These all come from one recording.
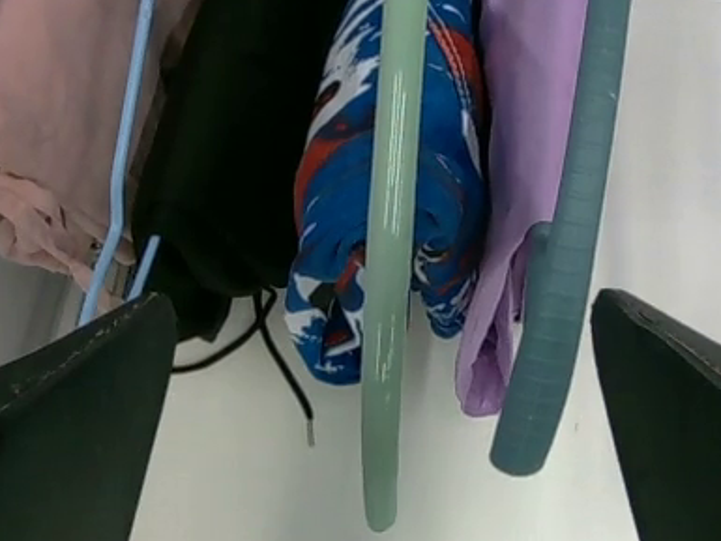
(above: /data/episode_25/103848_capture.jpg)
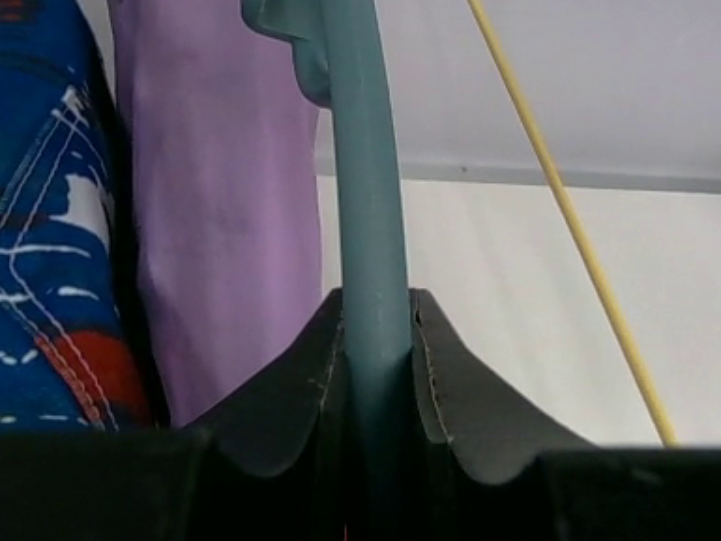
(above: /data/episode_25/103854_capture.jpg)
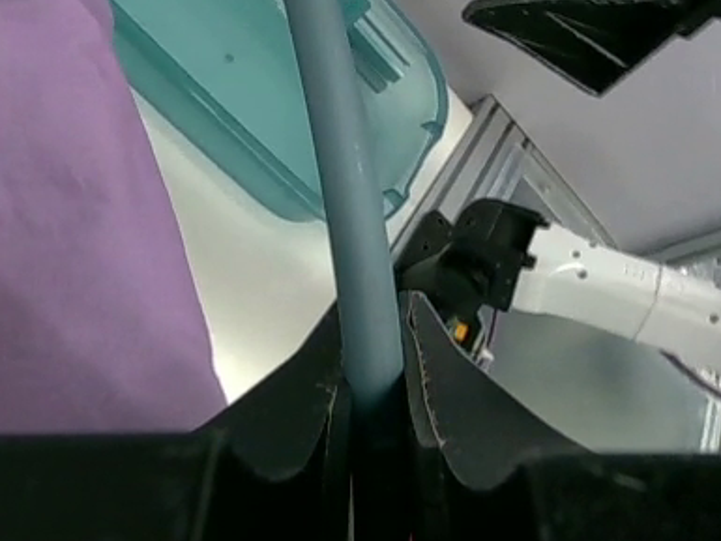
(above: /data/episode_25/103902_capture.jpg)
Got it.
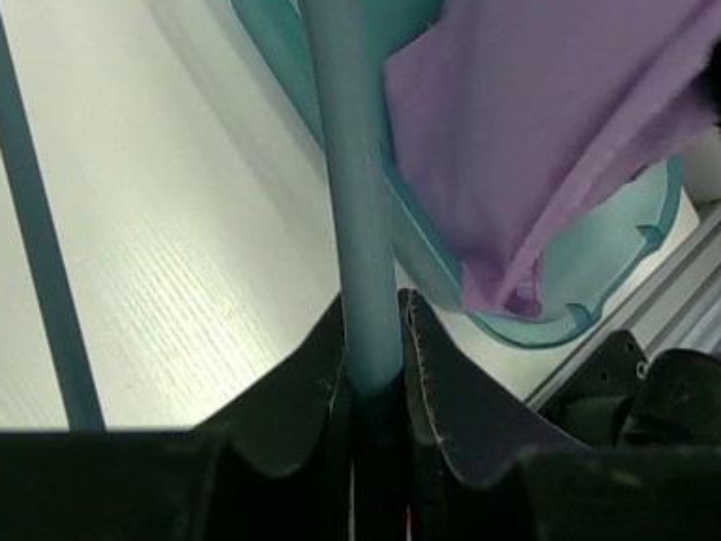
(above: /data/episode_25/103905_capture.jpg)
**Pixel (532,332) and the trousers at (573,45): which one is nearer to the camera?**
the trousers at (573,45)

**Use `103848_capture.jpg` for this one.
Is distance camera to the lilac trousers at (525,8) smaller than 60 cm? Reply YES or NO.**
YES

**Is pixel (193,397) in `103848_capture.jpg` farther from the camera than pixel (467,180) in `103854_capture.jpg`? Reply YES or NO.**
NO

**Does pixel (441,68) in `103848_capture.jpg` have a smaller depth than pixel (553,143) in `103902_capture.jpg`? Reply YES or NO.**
YES

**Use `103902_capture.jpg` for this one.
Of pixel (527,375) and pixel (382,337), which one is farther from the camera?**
pixel (527,375)

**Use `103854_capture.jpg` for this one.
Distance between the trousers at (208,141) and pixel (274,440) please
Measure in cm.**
approx. 13.1 cm

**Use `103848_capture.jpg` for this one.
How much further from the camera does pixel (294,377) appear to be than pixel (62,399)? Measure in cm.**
approx. 46.4 cm

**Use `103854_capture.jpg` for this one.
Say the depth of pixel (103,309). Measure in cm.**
approx. 18.9 cm

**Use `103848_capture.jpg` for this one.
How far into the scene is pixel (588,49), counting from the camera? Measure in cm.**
approx. 17.3 cm

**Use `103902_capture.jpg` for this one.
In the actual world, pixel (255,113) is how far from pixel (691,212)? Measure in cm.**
approx. 54.7 cm

